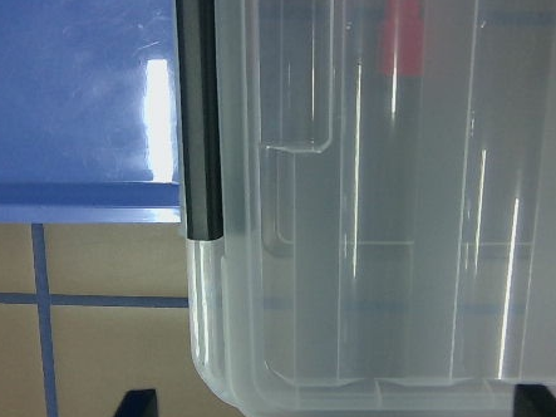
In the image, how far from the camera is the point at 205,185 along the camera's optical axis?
28.2 cm

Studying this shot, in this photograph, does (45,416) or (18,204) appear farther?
(45,416)

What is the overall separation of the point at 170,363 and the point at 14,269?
15.4 cm

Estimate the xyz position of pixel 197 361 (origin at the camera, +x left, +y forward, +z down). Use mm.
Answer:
(43, 318, 82)

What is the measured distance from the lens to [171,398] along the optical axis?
0.525m

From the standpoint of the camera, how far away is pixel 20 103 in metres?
0.450

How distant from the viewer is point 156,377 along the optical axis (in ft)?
1.704

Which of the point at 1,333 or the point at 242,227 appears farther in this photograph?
the point at 1,333

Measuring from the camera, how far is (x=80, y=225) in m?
0.478

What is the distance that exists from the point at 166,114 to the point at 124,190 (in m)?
0.069

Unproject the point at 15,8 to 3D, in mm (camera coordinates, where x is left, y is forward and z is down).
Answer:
(194, 430, -149)

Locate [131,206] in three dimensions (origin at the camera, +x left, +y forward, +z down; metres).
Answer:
(0.113, 0.449, -0.002)

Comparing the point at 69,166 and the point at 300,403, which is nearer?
the point at 300,403

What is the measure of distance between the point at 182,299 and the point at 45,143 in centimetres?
16.8

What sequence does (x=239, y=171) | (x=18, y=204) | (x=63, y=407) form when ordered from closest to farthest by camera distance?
(x=239, y=171) → (x=18, y=204) → (x=63, y=407)

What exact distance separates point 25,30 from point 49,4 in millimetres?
27

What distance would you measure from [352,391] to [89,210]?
242 millimetres

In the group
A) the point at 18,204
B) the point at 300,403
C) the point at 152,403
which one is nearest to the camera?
the point at 152,403

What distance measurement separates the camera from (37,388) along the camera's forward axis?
1.721ft

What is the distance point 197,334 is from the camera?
1.030 ft

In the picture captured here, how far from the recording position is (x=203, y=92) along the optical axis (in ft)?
0.883

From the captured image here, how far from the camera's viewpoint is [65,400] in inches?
20.77

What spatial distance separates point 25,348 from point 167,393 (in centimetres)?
12.9
